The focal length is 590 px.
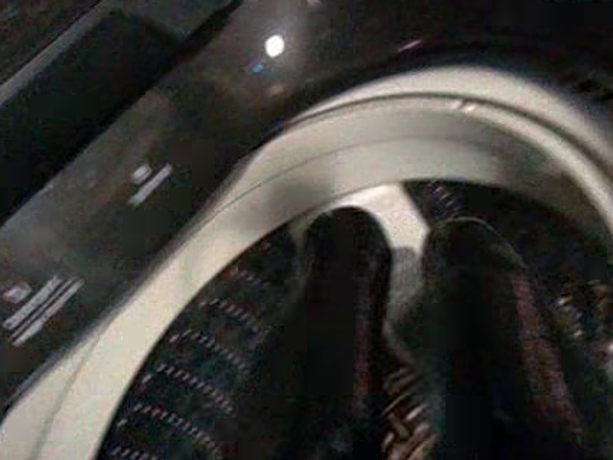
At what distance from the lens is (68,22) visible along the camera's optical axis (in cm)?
32.2

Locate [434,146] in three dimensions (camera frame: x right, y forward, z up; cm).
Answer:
(8.7, 39.1, 5.7)

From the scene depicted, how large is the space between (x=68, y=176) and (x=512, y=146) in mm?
266

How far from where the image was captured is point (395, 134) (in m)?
0.408

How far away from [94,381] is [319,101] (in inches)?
11.10

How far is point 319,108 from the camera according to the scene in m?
0.421

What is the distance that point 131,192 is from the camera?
1.314ft

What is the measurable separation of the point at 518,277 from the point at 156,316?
445 millimetres

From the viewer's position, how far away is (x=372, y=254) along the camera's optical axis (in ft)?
0.284

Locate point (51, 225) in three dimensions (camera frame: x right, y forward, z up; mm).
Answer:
(-156, 376, 3)

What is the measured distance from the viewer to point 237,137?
43.0 cm

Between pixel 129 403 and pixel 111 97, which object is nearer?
pixel 111 97

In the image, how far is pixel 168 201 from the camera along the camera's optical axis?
16.80 inches

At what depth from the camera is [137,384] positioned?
498 millimetres

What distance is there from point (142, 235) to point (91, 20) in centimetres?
16.0

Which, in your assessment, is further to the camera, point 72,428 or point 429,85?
point 72,428

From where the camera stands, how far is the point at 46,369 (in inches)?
17.72

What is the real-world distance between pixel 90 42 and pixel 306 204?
20.3 cm

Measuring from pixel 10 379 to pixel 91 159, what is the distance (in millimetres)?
174

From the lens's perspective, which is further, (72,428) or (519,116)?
(72,428)

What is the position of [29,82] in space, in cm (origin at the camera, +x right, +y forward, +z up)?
(-15.1, 32.8, 8.1)
